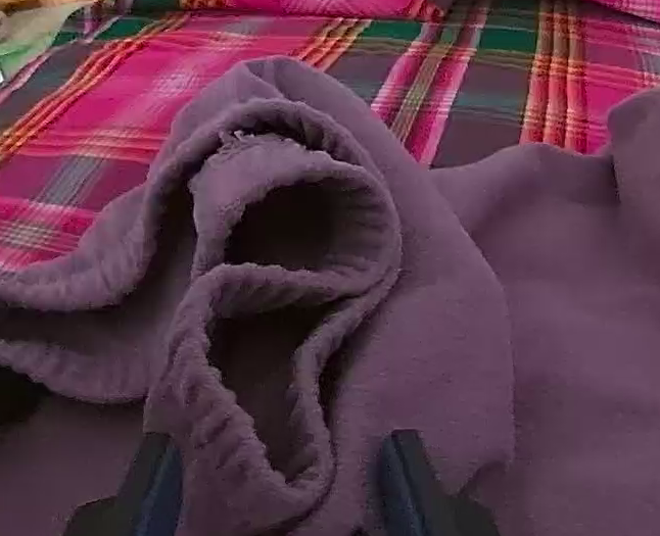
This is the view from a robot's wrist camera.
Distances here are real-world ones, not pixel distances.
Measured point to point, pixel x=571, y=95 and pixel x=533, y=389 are 21 cm apart.
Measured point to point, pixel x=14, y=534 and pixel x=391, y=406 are 11 cm apart.
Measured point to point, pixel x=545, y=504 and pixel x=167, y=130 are 25 cm apart.
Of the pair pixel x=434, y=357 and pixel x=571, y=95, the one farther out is pixel x=571, y=95.
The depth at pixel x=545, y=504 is 13 cm.
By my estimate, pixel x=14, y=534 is 15 cm from the camera.
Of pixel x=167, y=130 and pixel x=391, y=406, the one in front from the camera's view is pixel x=391, y=406.
